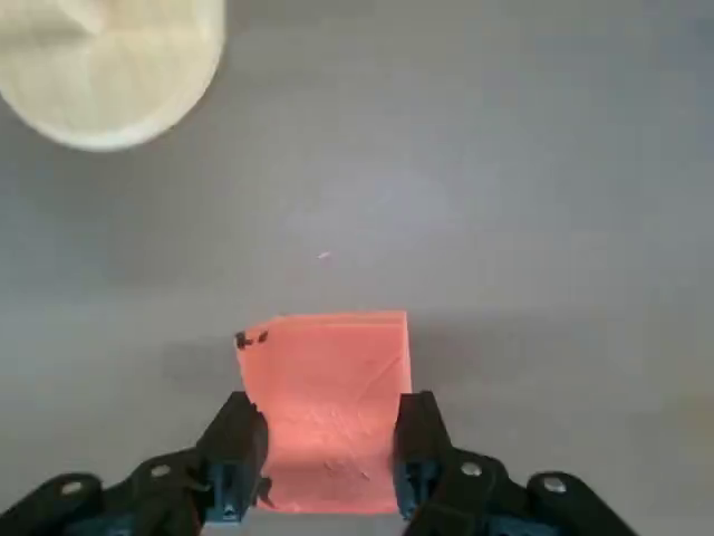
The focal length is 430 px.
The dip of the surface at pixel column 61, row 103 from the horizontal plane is 5 deg.
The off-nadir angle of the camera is 3 deg.
